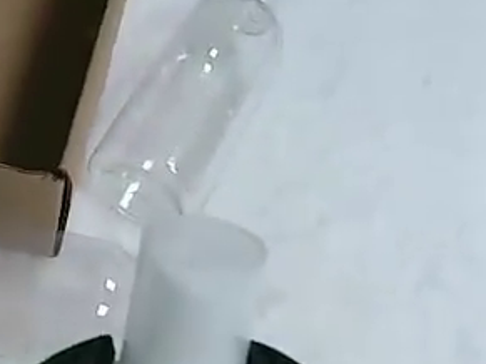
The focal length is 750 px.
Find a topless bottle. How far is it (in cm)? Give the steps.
Position in the image: (189, 107)
Edges: (147, 72), (231, 126)
Span in the image = sqrt((231 - 147)^2 + (126 - 72)^2) = 100 px
Physical span: about 3.9 cm
Distance = focal length * physical span / span in the image = 750 * 3.9 / 100 = 29.2 cm
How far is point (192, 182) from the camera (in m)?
0.28
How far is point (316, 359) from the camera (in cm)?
26.3
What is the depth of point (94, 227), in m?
0.26
